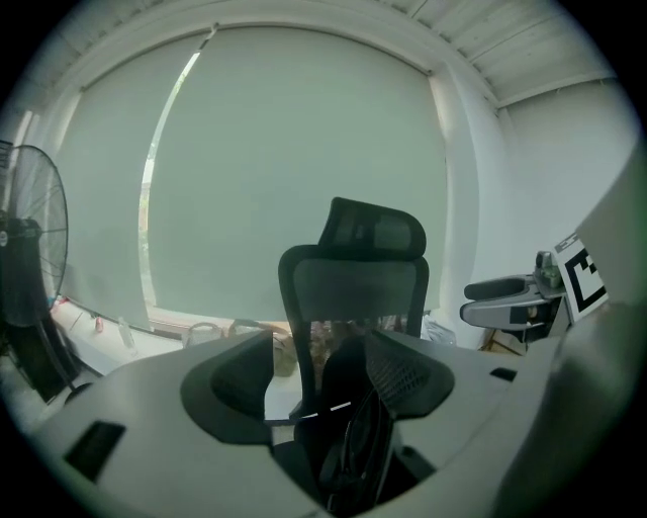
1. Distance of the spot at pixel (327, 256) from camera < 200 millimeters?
no
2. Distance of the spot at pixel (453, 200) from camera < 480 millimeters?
no
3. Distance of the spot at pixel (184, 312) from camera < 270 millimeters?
no
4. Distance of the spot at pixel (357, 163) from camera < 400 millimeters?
no
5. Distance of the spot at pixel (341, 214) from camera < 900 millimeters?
yes
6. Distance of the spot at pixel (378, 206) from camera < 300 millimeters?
no
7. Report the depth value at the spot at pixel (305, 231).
about 691 millimeters
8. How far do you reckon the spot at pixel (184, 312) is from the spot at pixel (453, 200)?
about 1812 millimeters
